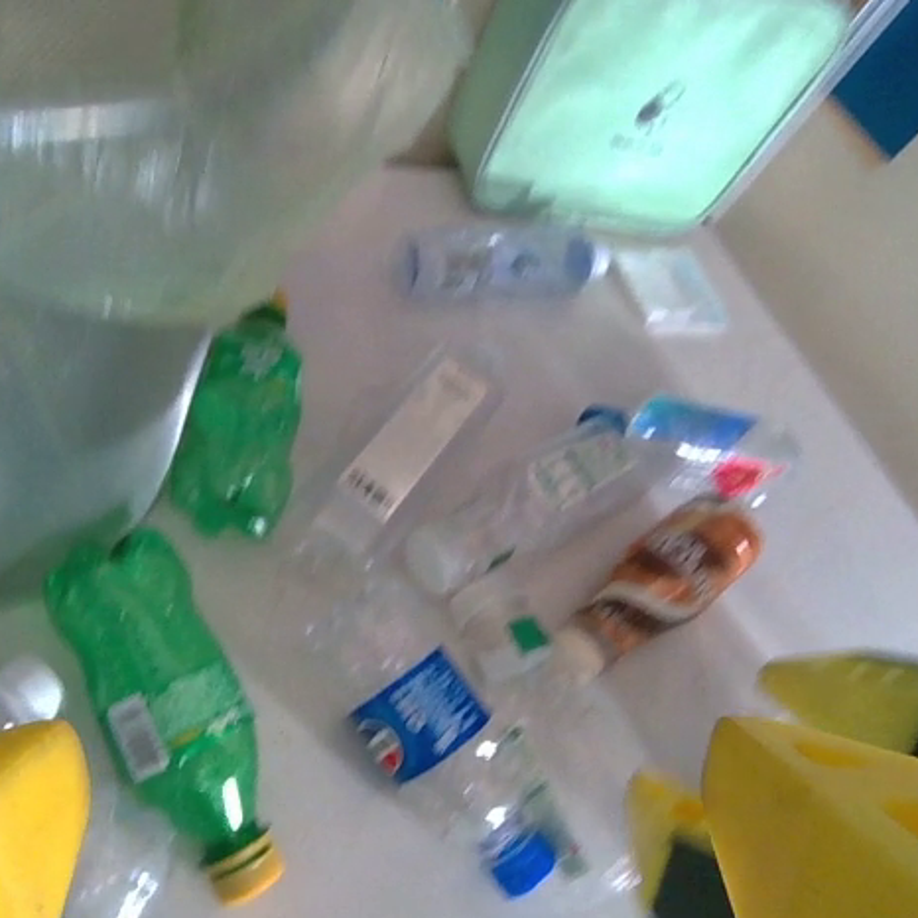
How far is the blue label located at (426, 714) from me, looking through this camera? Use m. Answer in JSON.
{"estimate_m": 0.350}

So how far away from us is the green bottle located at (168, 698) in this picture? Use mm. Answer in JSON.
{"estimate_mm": 313}

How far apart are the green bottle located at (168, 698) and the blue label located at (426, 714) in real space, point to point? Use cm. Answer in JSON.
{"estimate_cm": 11.4}

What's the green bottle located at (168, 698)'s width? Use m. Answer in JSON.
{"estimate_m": 0.057}

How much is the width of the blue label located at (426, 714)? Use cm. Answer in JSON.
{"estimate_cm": 5.4}

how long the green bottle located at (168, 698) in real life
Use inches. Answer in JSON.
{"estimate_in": 6.2}

